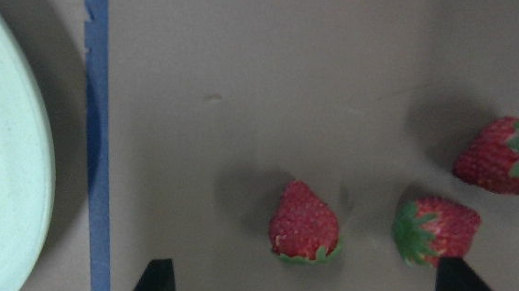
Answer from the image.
Is the gripper currently to the right of the strawberry at x=512, y=156, so that it must move left? Yes or no? no
Is the gripper currently to the right of the pale mint plate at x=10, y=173, so that it must move left? Yes or no? yes
Forward gap along the tool axis between gripper tips and the strawberry at x=512, y=156, in centimetres? 1.3 cm
